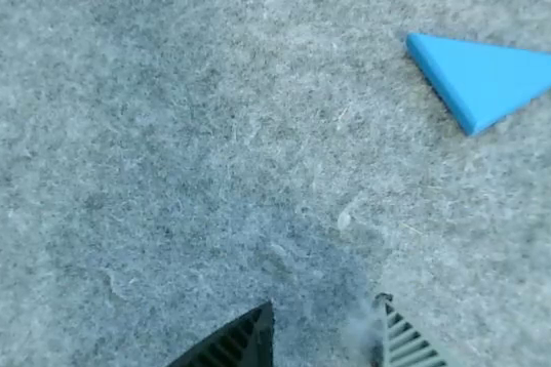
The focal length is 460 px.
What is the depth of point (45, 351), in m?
0.143
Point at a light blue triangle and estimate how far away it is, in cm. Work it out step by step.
Position in the image: (489, 77)
Endpoints: (482, 130), (495, 45)
Span in the image = sqrt((495 - 482)**2 + (130 - 45)**2) = 86 px
True span ~ 2.4 cm
Depth = focal length * true span / span in the image = 460 * 2.4 / 86 = 12.8 cm
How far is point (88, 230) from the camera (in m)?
0.147
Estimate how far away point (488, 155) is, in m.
0.134
